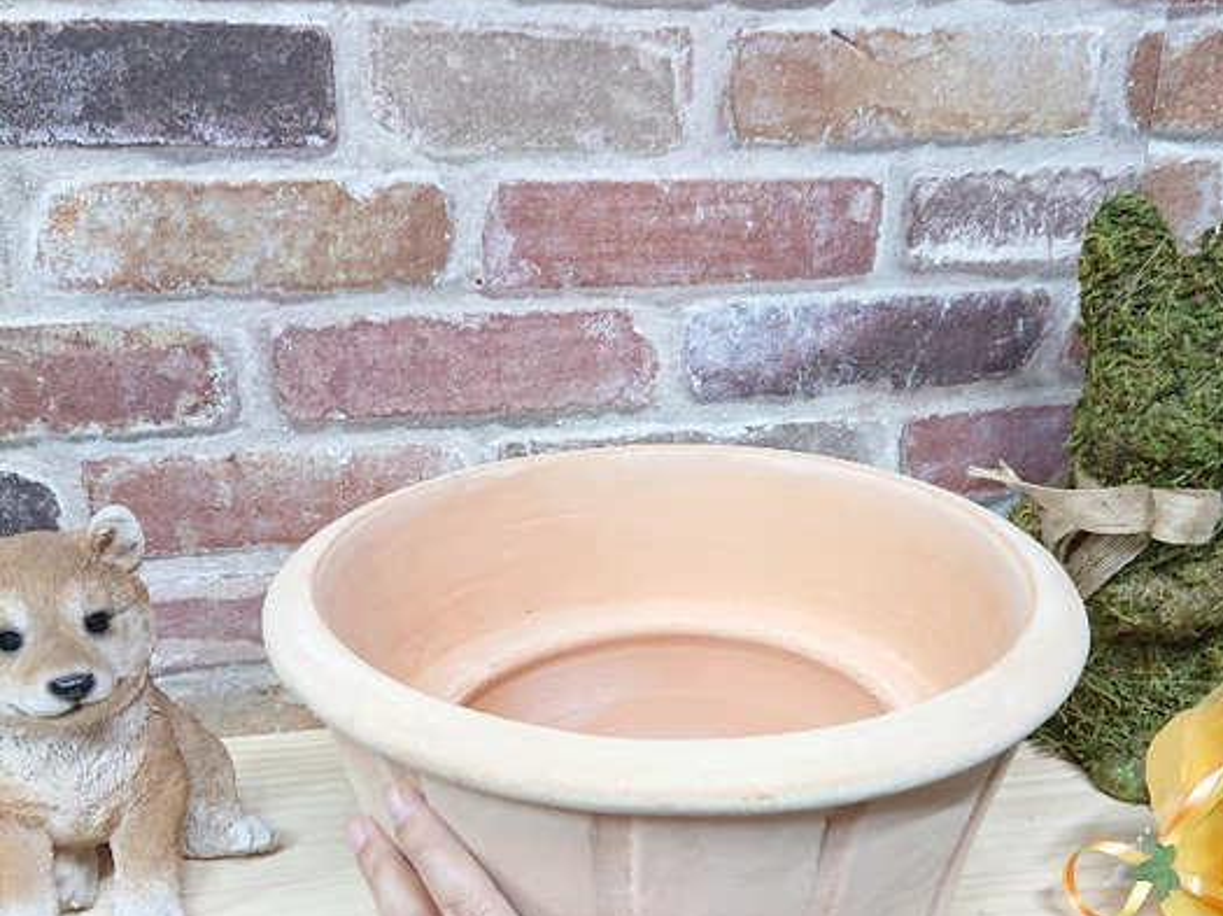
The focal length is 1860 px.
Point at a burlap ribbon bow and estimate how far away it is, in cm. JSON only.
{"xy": [1112, 520], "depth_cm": 84.2}
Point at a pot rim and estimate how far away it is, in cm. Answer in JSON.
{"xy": [683, 761], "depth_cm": 61.8}
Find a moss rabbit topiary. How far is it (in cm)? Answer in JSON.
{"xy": [1177, 446], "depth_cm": 82.6}
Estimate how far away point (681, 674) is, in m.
0.862
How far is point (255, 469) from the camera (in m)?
0.900
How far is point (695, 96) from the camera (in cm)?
87.3
